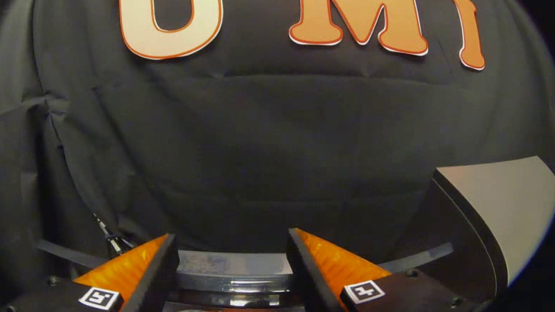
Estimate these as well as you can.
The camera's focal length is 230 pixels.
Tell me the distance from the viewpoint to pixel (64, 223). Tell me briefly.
Along the camera's viewing axis, pixel (64, 223) is 462 mm out.
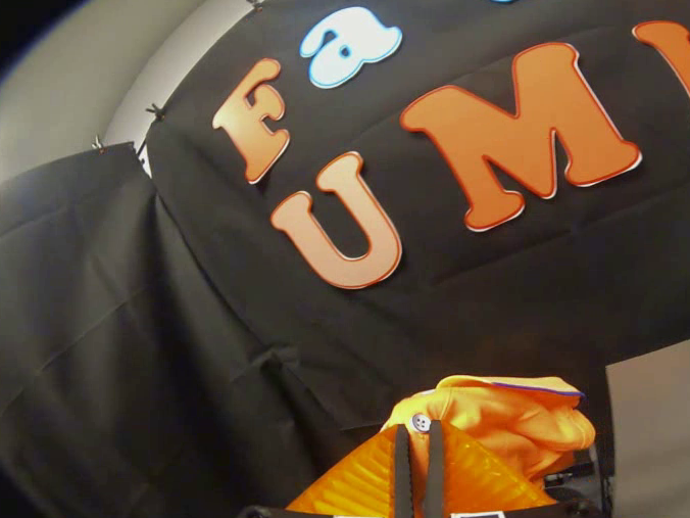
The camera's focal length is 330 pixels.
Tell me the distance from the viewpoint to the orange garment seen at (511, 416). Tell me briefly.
Along the camera's viewing axis, the orange garment seen at (511, 416) is 128 mm out.
